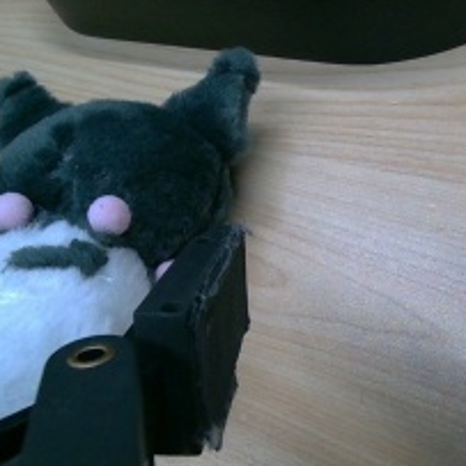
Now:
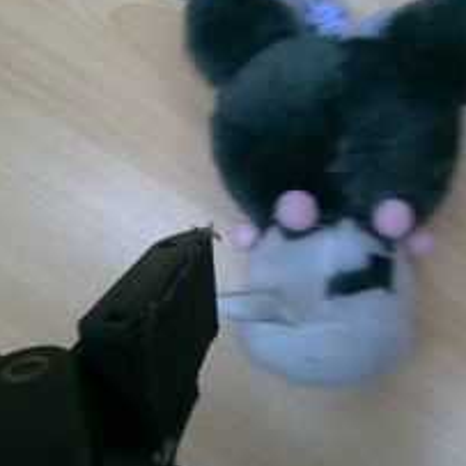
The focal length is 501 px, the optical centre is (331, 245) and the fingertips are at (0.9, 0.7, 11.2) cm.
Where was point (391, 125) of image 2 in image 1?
[118, 140]
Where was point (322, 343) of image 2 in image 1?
out of view
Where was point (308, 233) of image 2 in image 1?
[15, 228]
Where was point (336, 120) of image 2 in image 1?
[65, 141]
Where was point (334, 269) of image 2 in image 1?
[22, 245]
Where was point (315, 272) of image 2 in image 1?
[3, 251]
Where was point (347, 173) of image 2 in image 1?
[67, 178]
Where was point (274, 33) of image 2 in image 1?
[47, 113]
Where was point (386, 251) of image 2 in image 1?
[101, 244]
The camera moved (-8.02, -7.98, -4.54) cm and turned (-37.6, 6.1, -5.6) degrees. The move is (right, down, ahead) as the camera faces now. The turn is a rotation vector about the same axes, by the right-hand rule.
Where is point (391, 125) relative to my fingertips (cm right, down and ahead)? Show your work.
Match in image 1: (118, 140)
Lens distortion: small
Without the rotation = (118, 140) rotated by (37.6, -6.1, 5.6) degrees = (-52, -419)
Parallax in y = -419 - 125 = -544 px
Pixels from centre = -419 - 245 = -664 px
Depth = (focal length * move down - pixels from centre * move ahead) / parallax = (501 * (-7.98) - (-664) * (-4.54)) / (-544) = (-3997.98 - 3014.56) / (-544) = -7012.54 / (-544) = 12.9 cm
Right of the camera = (x - centre x) * depth / focal length = (391 - 331) * 12.9 / 501 = 1.5 cm
Down from the camera = (y - centre y) * depth / focal length = (125 - 245) * 12.9 / 501 = -3.1 cm
From the fingertips = (right, down, depth) - fingertips = (1.5, -3.1, 12.9) - (0.9, 0.7, 11.2) = (0.6, -3.8, 1.7) cm
Between the fingers? no
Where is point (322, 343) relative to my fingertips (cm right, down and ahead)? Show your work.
Match in image 1: out of view, so can't triangulate
Estimated depth: about 12.7 cm
Right of the camera = (x - centre x) * depth / focal length = (322 - 331) * 12.7 / 501 = -0.2 cm
Down from the camera = (y - centre y) * depth / focal length = (343 - 245) * 12.7 / 501 = 2.5 cm
From the fingertips = (right, down, depth) - fingertips = (-0.2, 2.5, 12.7) - (0.9, 0.7, 11.2) = (-1.1, 1.8, 1.5) cm
Between the fingers? no
